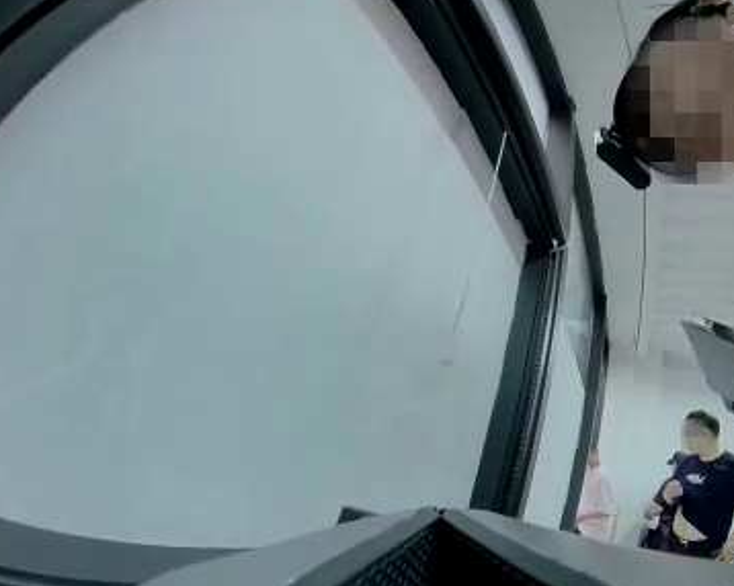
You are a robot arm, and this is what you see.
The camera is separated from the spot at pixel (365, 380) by 14.0 in.
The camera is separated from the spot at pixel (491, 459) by 21.2 in.
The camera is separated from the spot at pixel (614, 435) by 90.0 in.
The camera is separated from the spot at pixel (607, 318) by 94.4 in.
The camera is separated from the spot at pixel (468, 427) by 20.4 in.
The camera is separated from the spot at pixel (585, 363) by 73.7 in.
